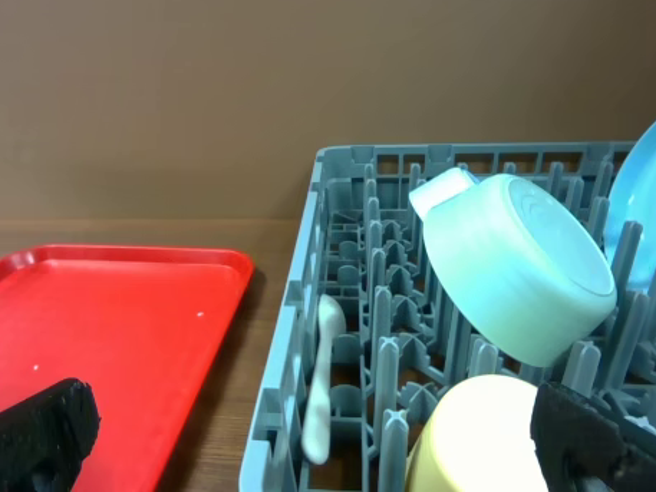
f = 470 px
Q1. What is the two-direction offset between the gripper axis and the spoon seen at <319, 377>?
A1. 0.2 inches to the right / 5.8 inches down

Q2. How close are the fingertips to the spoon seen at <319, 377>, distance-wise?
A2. ~9.0 inches

